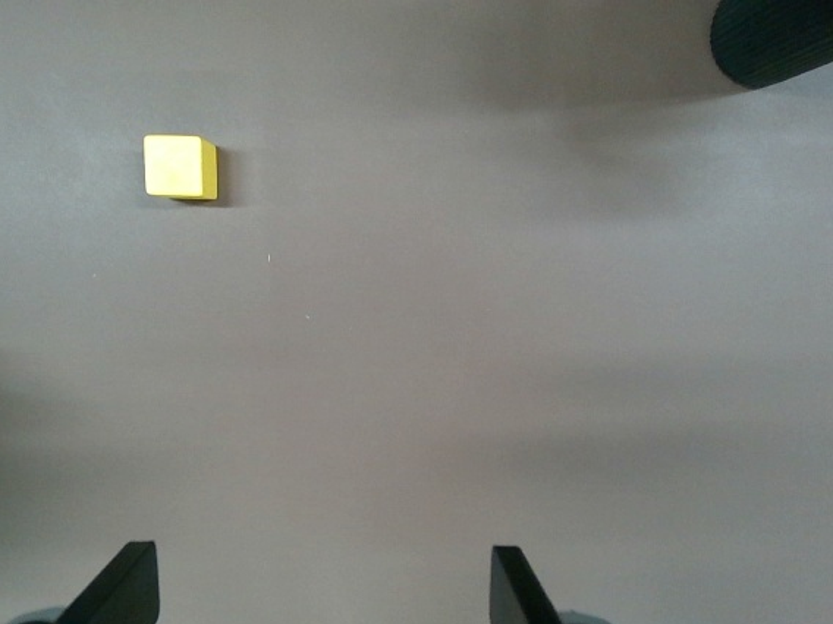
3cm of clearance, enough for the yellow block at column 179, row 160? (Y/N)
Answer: N
